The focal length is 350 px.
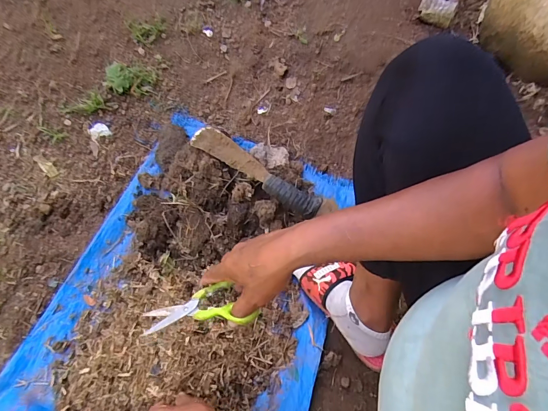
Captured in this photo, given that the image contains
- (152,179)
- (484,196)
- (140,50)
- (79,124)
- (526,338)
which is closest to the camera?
(526,338)

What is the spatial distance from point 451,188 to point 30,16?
1168 millimetres

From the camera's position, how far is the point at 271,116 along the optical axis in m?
0.863

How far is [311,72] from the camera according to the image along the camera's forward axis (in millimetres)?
913

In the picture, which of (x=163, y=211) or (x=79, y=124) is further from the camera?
(x=79, y=124)

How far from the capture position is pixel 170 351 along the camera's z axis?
551mm

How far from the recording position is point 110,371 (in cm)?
54.8

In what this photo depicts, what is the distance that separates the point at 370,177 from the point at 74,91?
76.1 cm

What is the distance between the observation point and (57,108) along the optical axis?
0.804 meters

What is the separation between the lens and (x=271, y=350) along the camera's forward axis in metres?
0.612

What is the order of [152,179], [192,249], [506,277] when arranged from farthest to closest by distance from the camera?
[152,179]
[192,249]
[506,277]

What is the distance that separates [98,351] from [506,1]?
3.620 ft

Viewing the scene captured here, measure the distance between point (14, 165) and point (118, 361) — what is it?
492 mm

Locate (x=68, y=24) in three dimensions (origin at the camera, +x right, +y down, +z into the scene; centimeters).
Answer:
(-56.3, -49.6, 95.3)

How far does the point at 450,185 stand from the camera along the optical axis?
0.324 meters

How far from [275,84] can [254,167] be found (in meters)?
0.375

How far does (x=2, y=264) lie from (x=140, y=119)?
0.405 meters

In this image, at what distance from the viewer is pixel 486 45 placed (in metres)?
0.857

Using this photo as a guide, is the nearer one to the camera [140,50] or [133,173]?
[133,173]

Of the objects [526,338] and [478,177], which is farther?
[478,177]

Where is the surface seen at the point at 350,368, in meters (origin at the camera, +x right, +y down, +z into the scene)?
(0.138, 0.292, 0.622)

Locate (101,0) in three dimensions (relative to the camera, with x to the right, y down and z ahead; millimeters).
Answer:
(-506, -600, 1018)

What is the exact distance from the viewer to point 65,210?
2.288 feet
